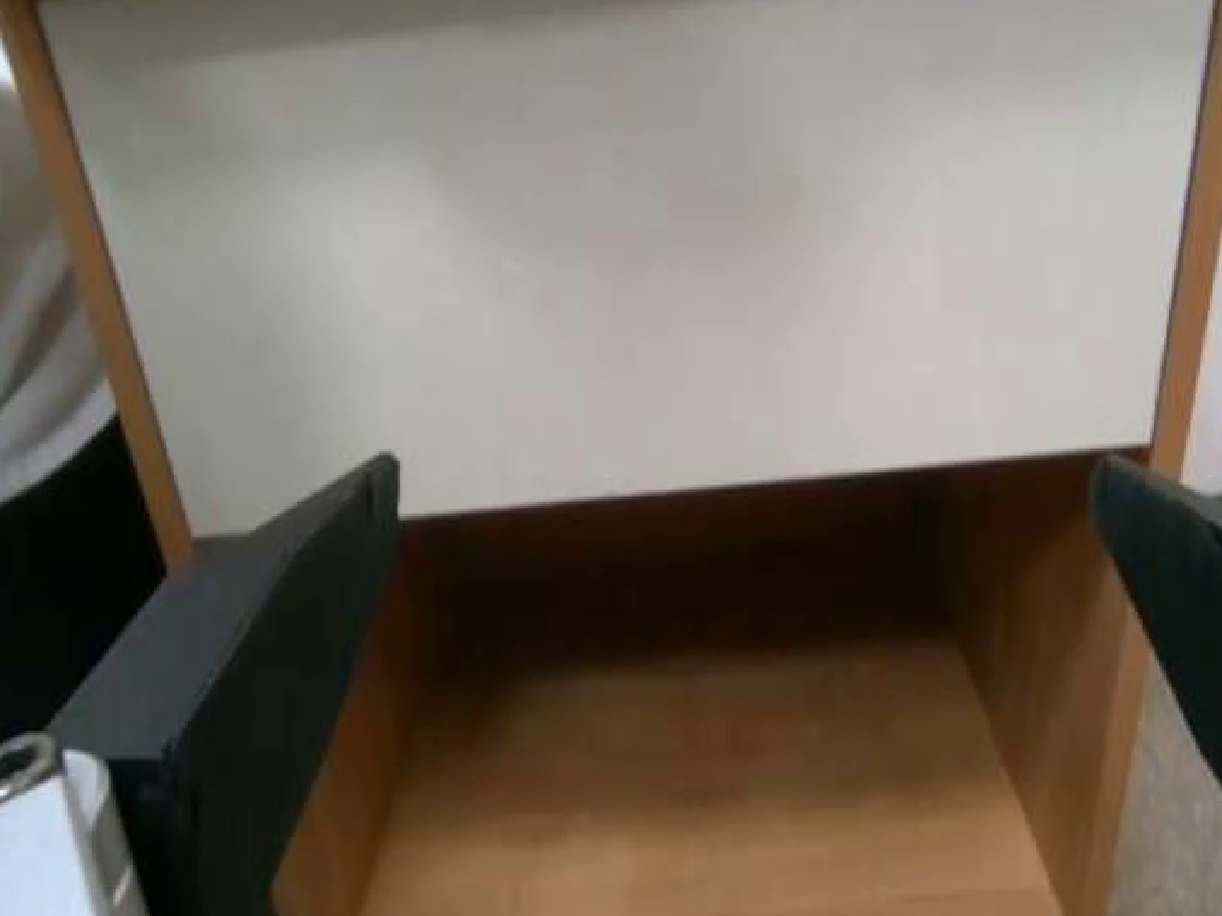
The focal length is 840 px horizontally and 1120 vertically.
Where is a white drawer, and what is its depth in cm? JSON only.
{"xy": [778, 193], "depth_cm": 27.0}
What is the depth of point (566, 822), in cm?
50.0
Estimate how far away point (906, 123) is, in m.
0.26
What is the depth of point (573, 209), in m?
0.27
